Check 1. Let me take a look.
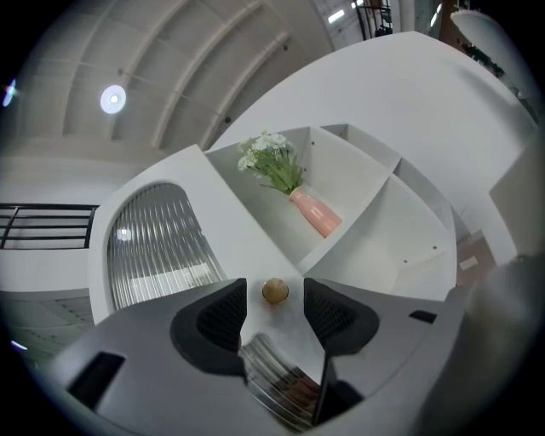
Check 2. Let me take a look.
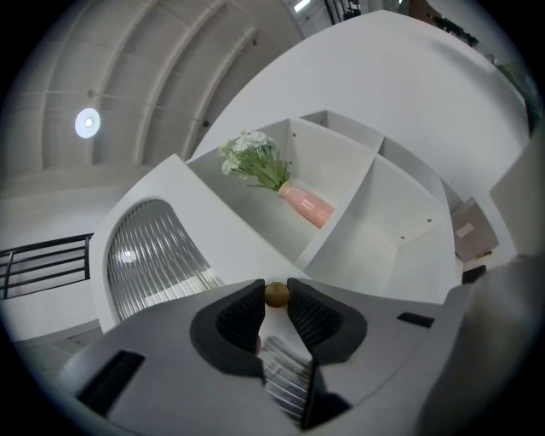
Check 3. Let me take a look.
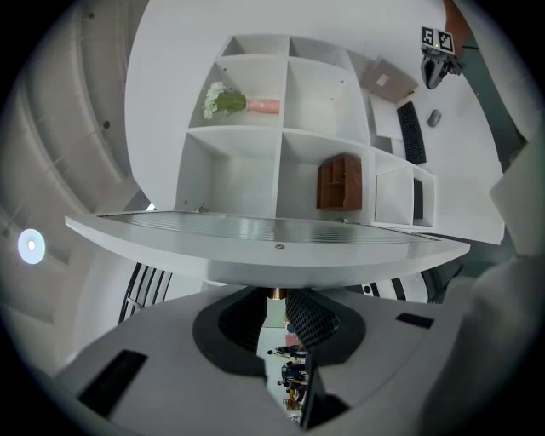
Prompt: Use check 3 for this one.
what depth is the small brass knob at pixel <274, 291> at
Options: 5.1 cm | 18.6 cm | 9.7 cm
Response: 9.7 cm

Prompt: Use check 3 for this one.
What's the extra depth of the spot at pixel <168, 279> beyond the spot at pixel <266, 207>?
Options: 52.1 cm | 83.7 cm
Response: 83.7 cm

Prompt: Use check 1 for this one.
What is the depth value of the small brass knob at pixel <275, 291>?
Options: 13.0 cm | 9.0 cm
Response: 9.0 cm

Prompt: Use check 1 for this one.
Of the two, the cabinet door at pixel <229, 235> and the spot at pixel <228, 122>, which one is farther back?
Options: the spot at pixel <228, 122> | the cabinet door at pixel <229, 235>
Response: the spot at pixel <228, 122>

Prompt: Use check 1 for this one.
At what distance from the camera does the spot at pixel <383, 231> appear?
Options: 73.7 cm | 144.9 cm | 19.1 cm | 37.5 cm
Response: 37.5 cm

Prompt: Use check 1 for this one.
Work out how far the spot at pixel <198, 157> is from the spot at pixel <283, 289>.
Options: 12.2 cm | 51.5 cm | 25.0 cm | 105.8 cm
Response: 25.0 cm

